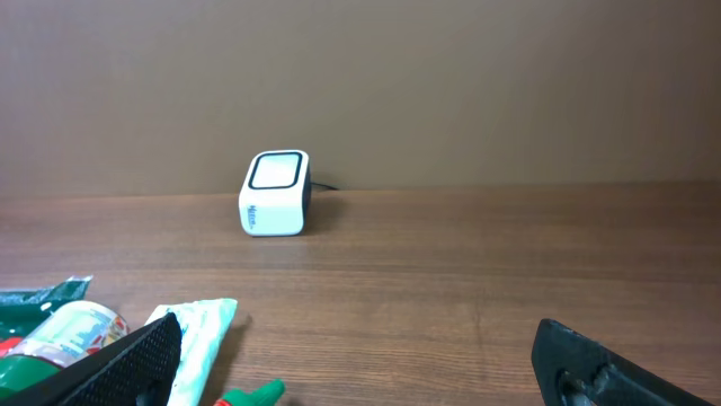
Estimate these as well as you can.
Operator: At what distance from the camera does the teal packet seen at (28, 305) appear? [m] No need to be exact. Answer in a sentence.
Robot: The depth is 0.37 metres.
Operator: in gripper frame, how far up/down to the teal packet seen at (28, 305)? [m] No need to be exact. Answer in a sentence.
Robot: In the end effector's frame, the vertical correction needed to align with the teal packet seen at (28, 305) is 0.18 metres down.
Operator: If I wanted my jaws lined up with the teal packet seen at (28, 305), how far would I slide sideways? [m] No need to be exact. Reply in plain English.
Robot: Roughly 0.34 metres to the left for the teal packet seen at (28, 305).
